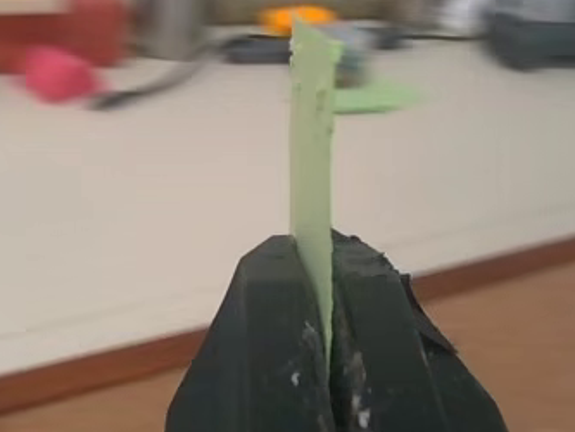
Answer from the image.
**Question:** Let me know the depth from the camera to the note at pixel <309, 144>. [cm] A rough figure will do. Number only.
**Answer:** 8

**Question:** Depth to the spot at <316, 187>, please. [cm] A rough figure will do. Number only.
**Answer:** 8

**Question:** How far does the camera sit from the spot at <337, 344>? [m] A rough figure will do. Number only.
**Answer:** 0.07

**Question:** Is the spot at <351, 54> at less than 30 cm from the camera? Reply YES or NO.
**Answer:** NO

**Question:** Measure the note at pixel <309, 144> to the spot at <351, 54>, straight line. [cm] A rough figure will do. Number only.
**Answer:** 51

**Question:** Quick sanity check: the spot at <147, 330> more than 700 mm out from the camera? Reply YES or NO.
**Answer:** NO

